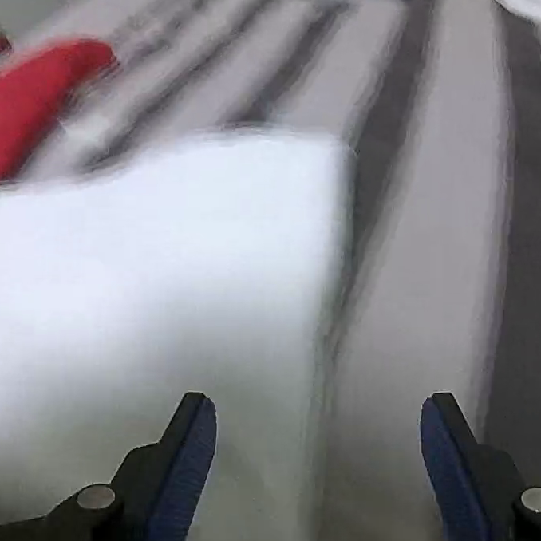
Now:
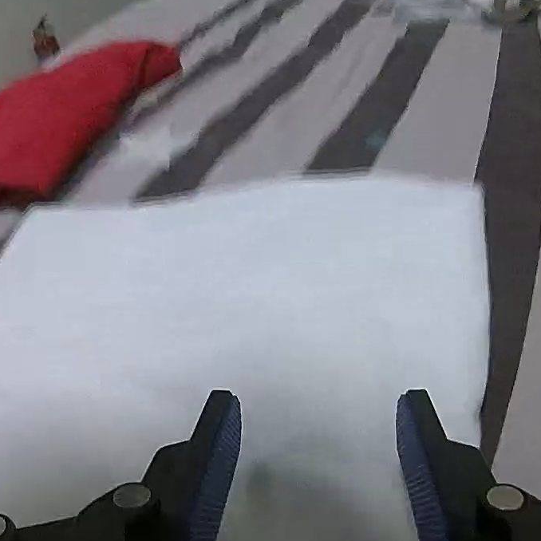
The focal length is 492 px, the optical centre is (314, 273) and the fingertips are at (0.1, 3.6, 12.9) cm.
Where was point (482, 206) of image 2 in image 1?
[342, 155]
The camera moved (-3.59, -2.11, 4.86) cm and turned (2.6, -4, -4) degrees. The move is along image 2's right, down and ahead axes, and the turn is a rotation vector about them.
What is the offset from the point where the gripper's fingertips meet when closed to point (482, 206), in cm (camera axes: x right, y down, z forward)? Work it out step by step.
Match in image 1: (342, 155)
Lens distortion: too large to triangulate
Estimated depth ~ 22.3 cm
Right of the camera ~ 8.0 cm
Down from the camera ~ -3.2 cm
From the fingertips = (right, down, depth) - fingertips = (8.0, -3.2, 22.3) - (0.1, 3.6, 12.9) = (7.9, -6.8, 9.4) cm
Would the fingertips close on that exact spot? no
